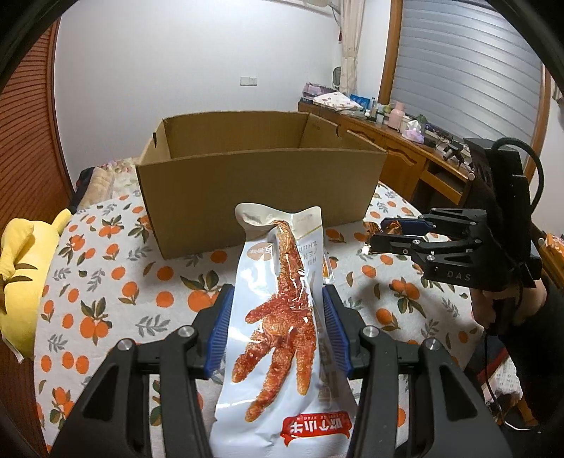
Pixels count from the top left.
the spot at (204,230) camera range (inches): 9
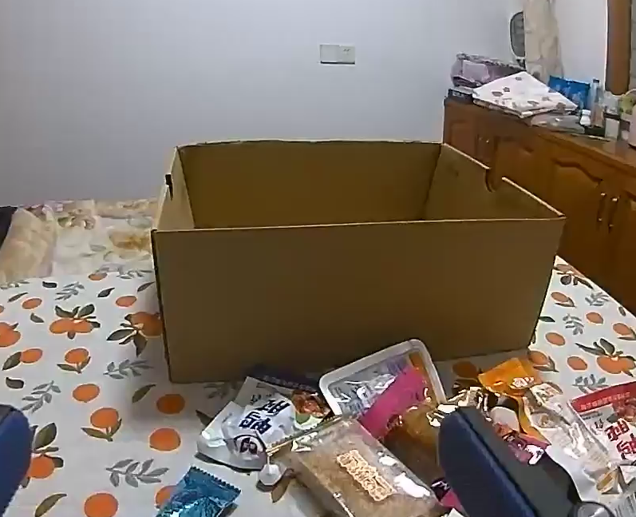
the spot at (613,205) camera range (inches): 56
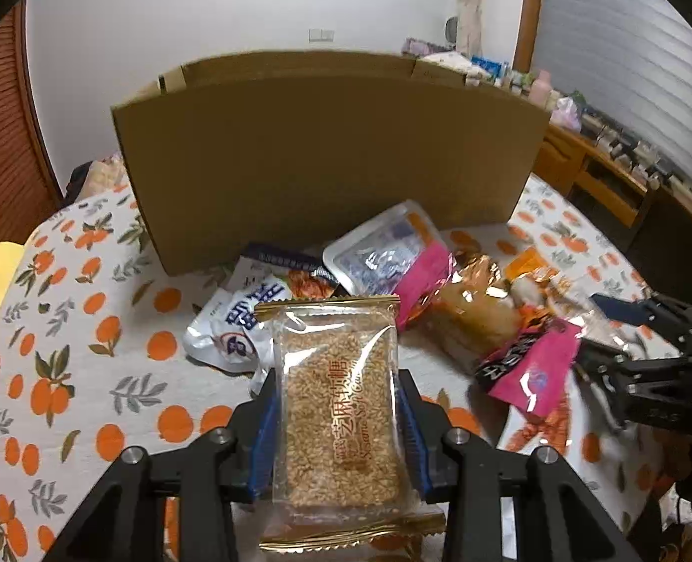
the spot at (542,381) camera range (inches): 5
